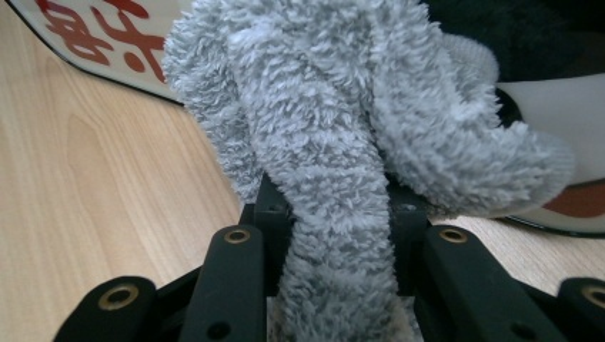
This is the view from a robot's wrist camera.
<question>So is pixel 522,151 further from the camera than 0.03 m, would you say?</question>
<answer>Yes</answer>
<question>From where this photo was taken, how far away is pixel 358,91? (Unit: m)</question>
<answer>Approx. 0.079 m</answer>
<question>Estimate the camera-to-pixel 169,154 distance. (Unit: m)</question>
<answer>Approx. 0.168 m</answer>
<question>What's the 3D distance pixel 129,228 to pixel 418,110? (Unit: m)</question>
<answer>Approx. 0.152 m</answer>
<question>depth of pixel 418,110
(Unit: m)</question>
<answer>Approx. 0.075 m</answer>
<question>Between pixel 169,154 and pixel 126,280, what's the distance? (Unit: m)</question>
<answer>Approx. 0.117 m</answer>
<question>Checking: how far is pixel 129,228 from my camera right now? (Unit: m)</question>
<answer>Approx. 0.160 m</answer>
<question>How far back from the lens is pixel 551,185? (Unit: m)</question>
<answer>Approx. 0.073 m</answer>
